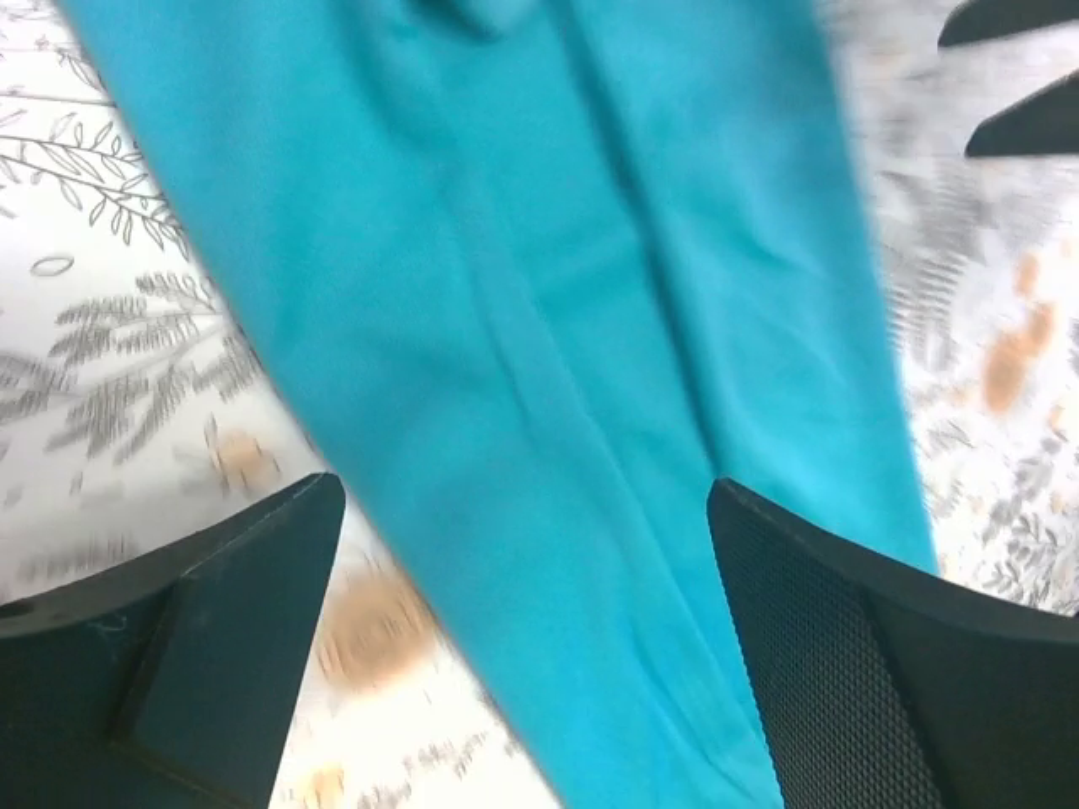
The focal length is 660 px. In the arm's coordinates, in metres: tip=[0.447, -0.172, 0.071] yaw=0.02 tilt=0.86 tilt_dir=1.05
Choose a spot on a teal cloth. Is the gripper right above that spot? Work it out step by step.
Teal cloth: at (536, 253)
Where the gripper would land: (421, 440)
Gap right in the image ≈ 0.038 m
Gap up in the image ≈ 0.056 m
Image right, in the arm's axes = (cos(yaw), sin(yaw)) = (cos(0.02), sin(0.02)) = (1.000, 0.020)
Image up, in the arm's axes = (-sin(yaw), cos(yaw)) = (-0.020, 1.000)
Move = gap right × image right + gap up × image up = 0.038 × (1.000, 0.020) + 0.056 × (-0.020, 1.000) = (0.037, 0.057) m
Target = tip + move = (0.447, -0.172) + (0.037, 0.057) = (0.484, -0.115) m
Length of the move = √(0.037² + 0.057²) = 0.068 m
Lined up (within 0.02 m)? 0.068 ≥ 0.02, so no
